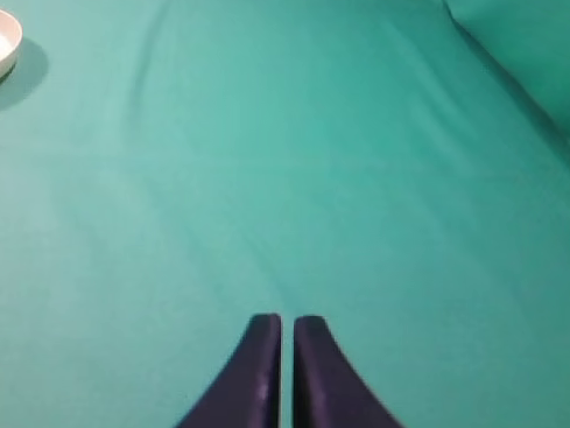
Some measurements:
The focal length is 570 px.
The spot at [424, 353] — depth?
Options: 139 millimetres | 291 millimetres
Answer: 291 millimetres
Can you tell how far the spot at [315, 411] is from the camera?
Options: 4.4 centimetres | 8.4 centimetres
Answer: 8.4 centimetres
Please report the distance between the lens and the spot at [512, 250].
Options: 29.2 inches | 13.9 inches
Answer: 13.9 inches
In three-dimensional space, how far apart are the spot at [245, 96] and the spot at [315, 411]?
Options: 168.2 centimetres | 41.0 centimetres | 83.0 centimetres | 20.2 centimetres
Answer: 41.0 centimetres
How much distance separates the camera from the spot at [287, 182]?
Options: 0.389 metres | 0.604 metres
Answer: 0.389 metres
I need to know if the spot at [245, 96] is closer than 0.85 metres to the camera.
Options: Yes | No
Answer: Yes
